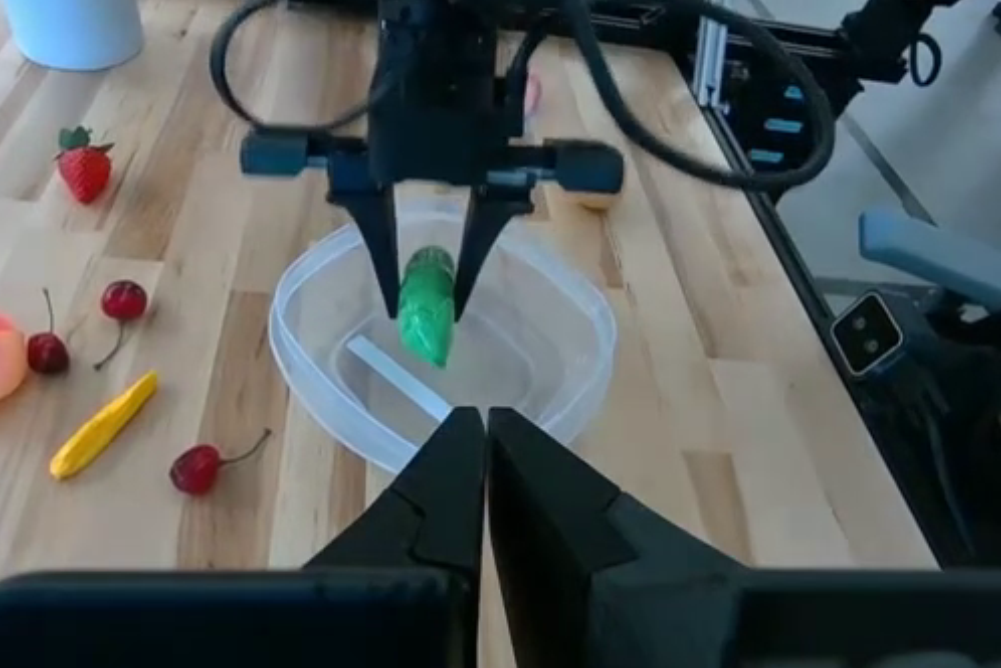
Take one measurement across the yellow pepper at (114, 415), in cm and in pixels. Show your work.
Actual span ~ 6.9 cm
Opposite edges: (54, 476), (156, 374)
Apparent span = sqrt((156 - 54)**2 + (476 - 374)**2) = 144 px
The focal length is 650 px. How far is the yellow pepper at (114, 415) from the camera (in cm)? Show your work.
Depth = focal length * actual span / apparent span = 650 * 6.9 / 144 = 31.1 cm
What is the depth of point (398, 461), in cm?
33.4
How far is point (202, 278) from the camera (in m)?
0.409
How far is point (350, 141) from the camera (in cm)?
31.2
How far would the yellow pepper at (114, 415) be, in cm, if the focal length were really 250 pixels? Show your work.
Depth = focal length * actual span / apparent span = 250 * 6.9 / 144 = 12.0 cm
